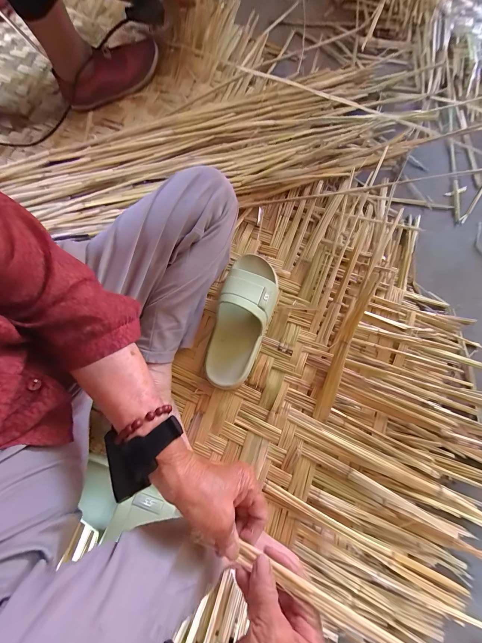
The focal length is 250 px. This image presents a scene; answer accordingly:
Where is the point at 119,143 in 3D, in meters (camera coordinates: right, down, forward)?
(-0.248, -0.364, 0.518)

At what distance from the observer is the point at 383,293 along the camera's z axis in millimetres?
456

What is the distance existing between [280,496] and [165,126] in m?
0.722

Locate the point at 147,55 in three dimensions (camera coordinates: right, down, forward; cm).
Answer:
(-22.2, -62.8, 60.0)

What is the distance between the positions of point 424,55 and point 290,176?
18.80 inches

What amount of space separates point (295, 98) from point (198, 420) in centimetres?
68.2

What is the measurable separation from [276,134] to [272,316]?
0.388 m

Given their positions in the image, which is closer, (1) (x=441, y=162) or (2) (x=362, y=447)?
(2) (x=362, y=447)

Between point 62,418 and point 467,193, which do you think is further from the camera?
point 467,193

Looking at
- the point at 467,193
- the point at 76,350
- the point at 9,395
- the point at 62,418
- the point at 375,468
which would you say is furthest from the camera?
the point at 467,193

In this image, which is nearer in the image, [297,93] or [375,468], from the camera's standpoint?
[375,468]

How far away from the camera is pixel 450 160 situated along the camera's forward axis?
0.529 metres

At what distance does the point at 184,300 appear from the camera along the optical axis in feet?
1.319

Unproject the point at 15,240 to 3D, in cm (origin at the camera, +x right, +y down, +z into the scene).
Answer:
(-17.2, -6.2, 19.4)

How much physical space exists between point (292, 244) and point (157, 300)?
0.280m

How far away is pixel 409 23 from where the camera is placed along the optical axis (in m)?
0.627

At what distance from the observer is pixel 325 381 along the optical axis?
0.412 meters

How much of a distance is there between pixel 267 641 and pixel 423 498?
1.012 feet

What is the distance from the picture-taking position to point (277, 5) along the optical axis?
29.42 inches

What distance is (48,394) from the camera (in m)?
0.256

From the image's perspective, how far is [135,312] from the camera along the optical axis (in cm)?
29.1

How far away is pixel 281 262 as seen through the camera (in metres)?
0.484

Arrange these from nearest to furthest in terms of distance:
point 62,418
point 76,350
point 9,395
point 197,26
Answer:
point 9,395 → point 76,350 → point 62,418 → point 197,26
